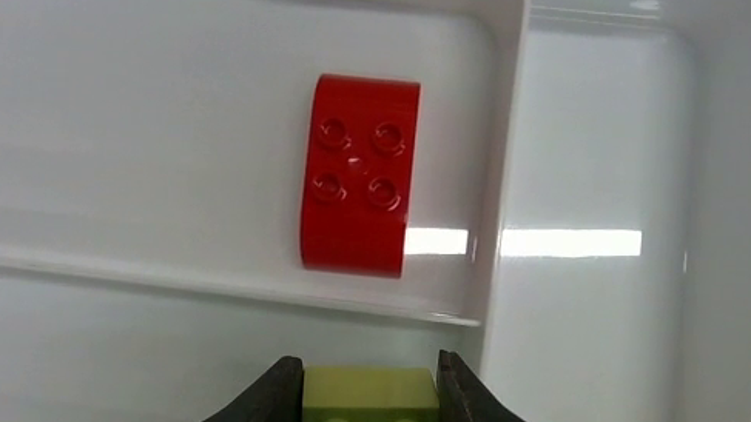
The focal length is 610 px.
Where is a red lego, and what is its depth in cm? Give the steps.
Location: (364, 119)
Opposite edges: (348, 272), (368, 79)
Size in pixels = √((368 - 348)² + (272 - 79)²) = 194 px
Physical size ≈ 5.9 cm
Distance from the camera = focal length × physical size / size in pixels = 610 × 5.9 / 194 = 18.6 cm
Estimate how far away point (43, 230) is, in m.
0.20
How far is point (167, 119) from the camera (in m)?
0.20
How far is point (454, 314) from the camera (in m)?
0.20
